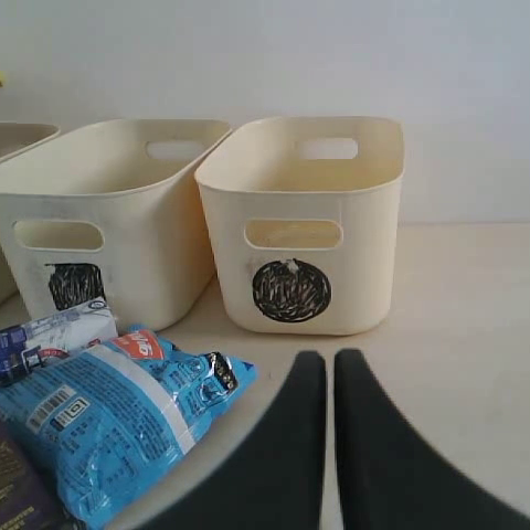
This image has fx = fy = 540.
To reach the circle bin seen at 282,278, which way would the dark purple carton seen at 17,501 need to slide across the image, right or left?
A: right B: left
A

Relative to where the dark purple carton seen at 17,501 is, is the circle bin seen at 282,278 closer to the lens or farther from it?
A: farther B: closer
A

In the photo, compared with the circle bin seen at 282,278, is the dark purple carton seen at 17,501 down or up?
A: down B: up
A

